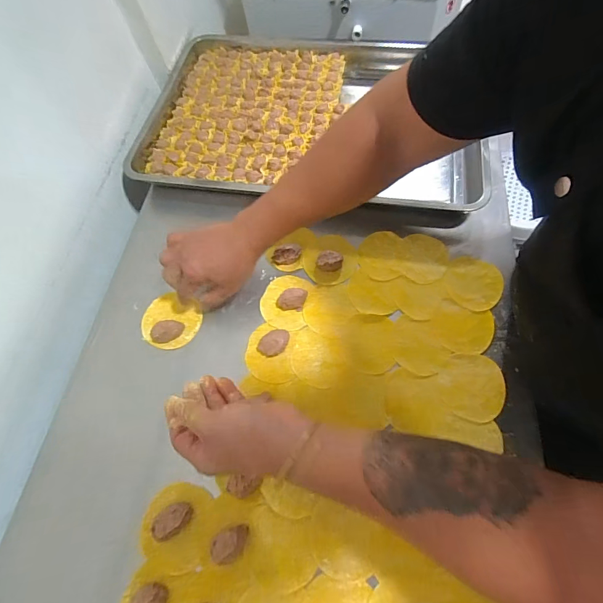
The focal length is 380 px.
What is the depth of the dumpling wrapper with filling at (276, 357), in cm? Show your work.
Endpoints: (276, 327), (264, 382)
Physical size ≈ 7.5 cm
Size in pixels = sqrt((276 - 264)^2 + (382 - 327)^2) = 56 px
Distance from the camera = focal length * physical size / size in pixels = 380 * 7.5 / 56 = 50.9 cm
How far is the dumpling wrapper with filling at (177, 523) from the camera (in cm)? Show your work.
Endpoints: (177, 482), (177, 575)
Physical size ≈ 10.2 cm
Size in pixels = 575 - 482 = 93 px
Distance from the camera = focal length * physical size / size in pixels = 380 * 10.2 / 93 = 41.7 cm
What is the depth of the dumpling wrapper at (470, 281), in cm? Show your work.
Endpoints: (443, 284), (504, 284)
Physical size ≈ 8.8 cm
Size in pixels = 504 - 443 = 61 px
Distance from the camera = focal length * physical size / size in pixels = 380 * 8.8 / 61 = 54.8 cm
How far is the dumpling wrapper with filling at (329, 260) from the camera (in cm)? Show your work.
Endpoints: (302, 260), (355, 260)
Physical size ≈ 8.1 cm
Size in pixels = 355 - 302 = 53 px
Distance from the camera = focal length * physical size / size in pixels = 380 * 8.1 / 53 = 58.1 cm
